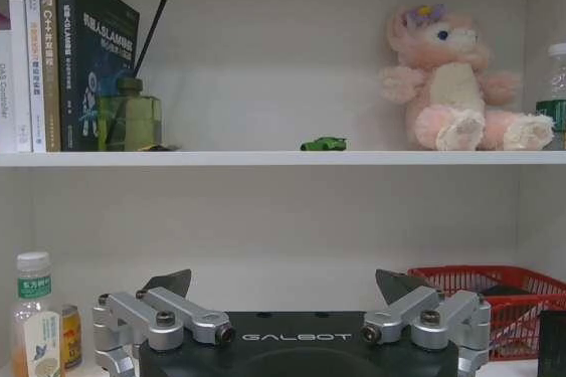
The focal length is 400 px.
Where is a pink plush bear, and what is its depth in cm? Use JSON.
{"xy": [444, 85], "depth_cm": 66.4}
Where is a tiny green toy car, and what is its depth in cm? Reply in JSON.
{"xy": [324, 143], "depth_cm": 62.8}
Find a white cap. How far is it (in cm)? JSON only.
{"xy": [35, 260], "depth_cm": 54.5}
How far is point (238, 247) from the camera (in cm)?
77.8
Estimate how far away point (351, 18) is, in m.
0.759
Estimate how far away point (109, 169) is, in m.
0.751
